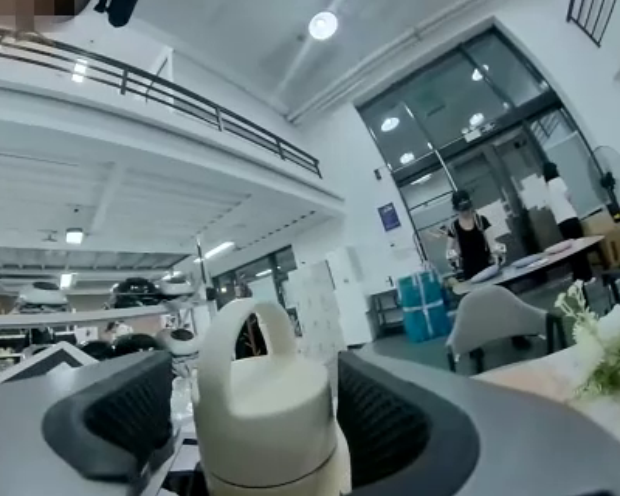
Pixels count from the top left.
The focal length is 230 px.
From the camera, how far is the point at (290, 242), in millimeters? About 5338 mm
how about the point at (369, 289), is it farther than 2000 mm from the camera Yes
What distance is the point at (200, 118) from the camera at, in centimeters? About 246.1 cm
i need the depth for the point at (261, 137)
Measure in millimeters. About 3428 mm
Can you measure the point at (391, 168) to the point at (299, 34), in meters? About 3.047 m
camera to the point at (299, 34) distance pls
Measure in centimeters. About 345.1 cm
